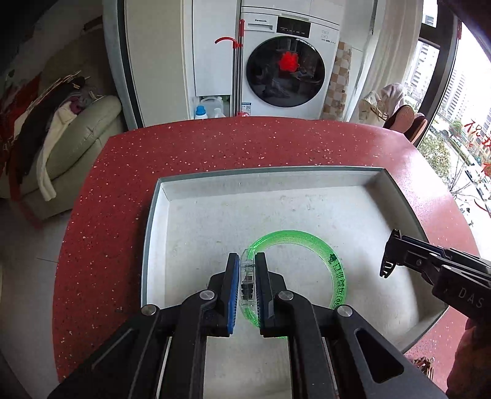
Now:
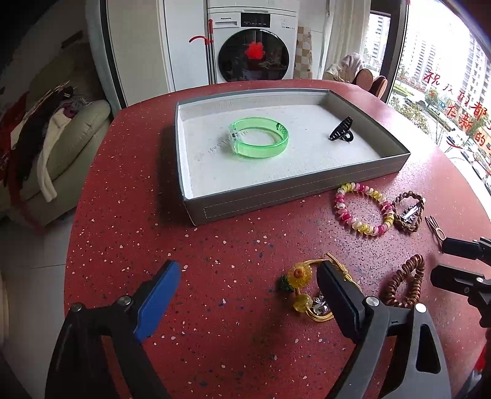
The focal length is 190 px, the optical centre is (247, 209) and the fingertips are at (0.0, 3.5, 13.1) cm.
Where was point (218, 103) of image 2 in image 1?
[225, 183]
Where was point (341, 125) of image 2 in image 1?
[391, 248]
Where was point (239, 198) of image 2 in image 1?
out of view
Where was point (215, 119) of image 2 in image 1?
[218, 209]
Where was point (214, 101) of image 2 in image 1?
[218, 180]
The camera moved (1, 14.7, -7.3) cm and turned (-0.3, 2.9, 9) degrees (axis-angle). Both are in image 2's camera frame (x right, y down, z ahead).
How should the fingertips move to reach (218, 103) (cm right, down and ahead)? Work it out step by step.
Same point in image 1: (225, 183)
Lens distortion: too large to triangulate
Estimated depth ~ 26.9 cm
Right of the camera ~ -4.7 cm
Down from the camera ~ -17.1 cm
Offset = (right, down, depth) - fingertips = (-4.7, -17.1, 26.9) - (0.0, 3.5, 13.1) = (-4.7, -20.6, 13.8) cm
Between the fingers? no
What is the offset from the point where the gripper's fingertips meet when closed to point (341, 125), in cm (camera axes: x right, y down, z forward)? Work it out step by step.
Same point in image 1: (391, 248)
Lens distortion: too large to triangulate
Estimated depth ~ 22.6 cm
Right of the camera ~ 13.3 cm
Down from the camera ~ -11.9 cm
Offset = (right, down, depth) - fingertips = (13.3, -11.9, 22.6) - (0.0, 3.5, 13.1) = (13.3, -15.4, 9.5) cm
Between the fingers? no
